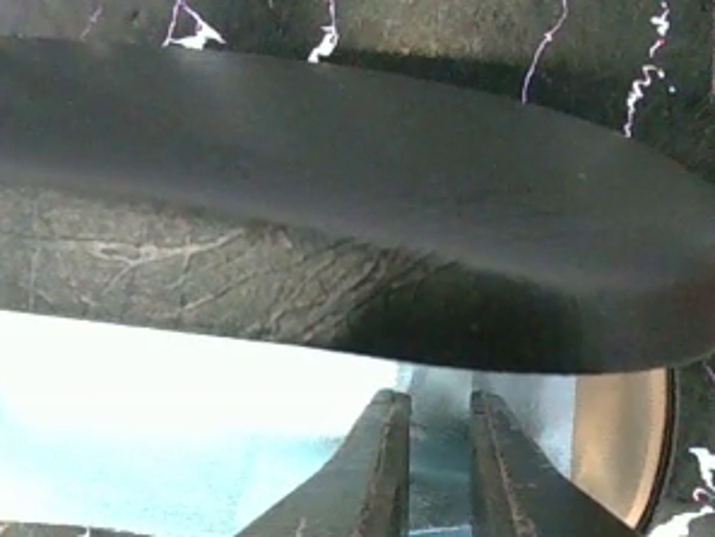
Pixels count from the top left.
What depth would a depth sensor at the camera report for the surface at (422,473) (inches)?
Roughly 5.8 inches

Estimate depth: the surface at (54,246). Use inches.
Roughly 2.9 inches

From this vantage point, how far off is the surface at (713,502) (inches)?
Roughly 5.6 inches

